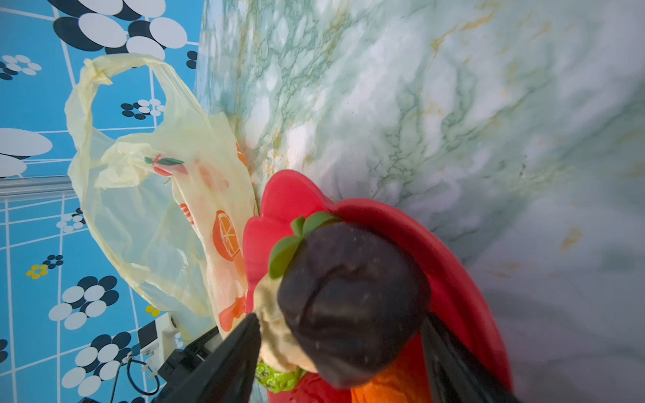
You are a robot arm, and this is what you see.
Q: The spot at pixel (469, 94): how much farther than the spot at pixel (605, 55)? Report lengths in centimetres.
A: 3.0
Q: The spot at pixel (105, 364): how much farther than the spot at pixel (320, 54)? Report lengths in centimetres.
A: 36.4
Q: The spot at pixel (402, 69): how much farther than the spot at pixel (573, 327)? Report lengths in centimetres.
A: 3.7
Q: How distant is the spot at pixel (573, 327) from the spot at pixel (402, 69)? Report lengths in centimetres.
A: 13.2
